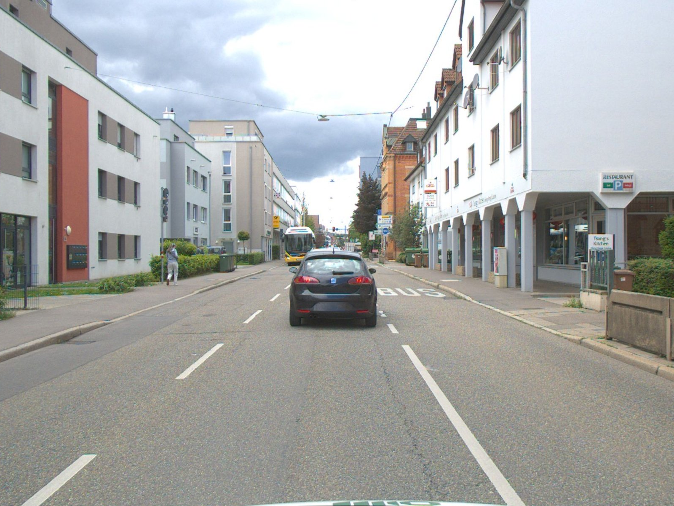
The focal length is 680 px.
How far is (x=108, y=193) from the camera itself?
35.6 meters

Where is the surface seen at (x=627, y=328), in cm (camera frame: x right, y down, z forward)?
(449, 112, 1044)

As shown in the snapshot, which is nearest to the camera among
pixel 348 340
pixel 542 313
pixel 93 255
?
pixel 348 340

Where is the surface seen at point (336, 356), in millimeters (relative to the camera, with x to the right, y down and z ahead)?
(0, 1375, 9457)

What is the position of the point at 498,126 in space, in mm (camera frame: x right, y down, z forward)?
(6307, -4676, 26333)

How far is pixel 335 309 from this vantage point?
1256 centimetres

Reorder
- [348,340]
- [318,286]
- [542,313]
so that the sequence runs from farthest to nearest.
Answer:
[542,313], [318,286], [348,340]

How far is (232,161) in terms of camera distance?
229 feet

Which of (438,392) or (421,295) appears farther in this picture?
(421,295)

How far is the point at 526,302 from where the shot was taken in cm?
1861

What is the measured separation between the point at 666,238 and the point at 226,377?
13.6m

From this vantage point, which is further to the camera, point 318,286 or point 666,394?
point 318,286

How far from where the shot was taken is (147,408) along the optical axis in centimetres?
673

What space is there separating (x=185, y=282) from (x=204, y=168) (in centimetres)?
3479

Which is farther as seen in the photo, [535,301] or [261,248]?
[261,248]

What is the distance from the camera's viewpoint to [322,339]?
1131cm

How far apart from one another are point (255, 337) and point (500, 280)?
585 inches

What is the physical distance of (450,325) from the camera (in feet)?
44.5

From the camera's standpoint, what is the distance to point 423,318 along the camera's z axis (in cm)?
1480

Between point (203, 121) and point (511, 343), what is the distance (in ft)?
211

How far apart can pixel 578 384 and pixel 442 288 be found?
17.9 meters

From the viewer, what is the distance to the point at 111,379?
8.36 m

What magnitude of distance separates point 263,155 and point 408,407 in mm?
66614
